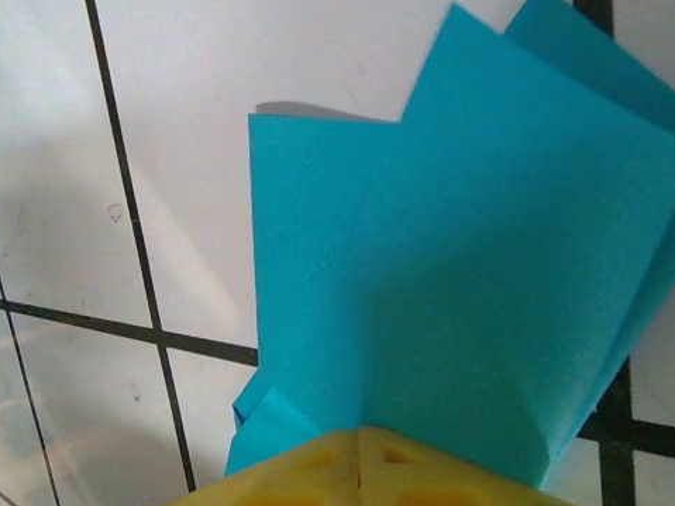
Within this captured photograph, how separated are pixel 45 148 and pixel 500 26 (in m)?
0.127

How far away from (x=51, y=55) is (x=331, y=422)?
10.9cm

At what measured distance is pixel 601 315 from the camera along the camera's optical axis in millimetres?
60

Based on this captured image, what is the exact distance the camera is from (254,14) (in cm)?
8.8

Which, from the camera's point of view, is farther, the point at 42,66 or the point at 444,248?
the point at 42,66

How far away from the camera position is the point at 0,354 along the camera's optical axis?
0.215 m

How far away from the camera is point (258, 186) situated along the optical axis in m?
0.095

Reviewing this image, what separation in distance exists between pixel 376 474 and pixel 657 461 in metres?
0.034

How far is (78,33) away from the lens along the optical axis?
0.406ft

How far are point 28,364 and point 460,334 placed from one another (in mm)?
177

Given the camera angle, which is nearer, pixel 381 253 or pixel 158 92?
pixel 381 253

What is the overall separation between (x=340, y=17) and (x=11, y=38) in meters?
0.111

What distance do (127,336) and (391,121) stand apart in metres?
0.097

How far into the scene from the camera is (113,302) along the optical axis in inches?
5.61

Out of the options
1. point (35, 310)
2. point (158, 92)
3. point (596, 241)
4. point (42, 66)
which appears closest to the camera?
point (596, 241)

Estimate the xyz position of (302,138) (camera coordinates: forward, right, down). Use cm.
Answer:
(8.6, -0.5, -1.8)

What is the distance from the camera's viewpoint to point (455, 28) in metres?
0.067

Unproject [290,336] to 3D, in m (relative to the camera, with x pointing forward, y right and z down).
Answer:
(0.098, -0.008, 0.015)

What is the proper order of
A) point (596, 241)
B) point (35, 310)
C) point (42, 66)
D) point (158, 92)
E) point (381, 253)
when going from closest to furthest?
point (596, 241), point (381, 253), point (158, 92), point (42, 66), point (35, 310)

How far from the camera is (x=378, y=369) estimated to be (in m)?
0.084

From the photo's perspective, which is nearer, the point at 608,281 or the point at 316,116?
the point at 608,281

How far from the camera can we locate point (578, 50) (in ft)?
0.190

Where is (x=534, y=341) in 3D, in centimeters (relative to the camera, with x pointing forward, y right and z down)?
(6.6, 2.4, 1.1)
